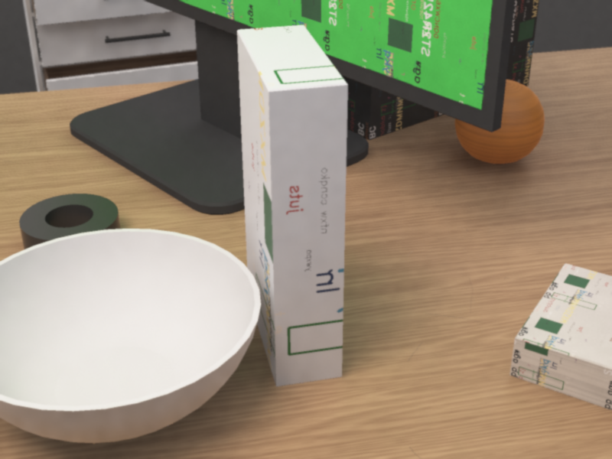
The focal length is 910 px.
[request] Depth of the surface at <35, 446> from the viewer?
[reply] 17.7 inches.
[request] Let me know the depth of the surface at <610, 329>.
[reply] 19.2 inches.
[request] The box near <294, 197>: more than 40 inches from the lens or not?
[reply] No.
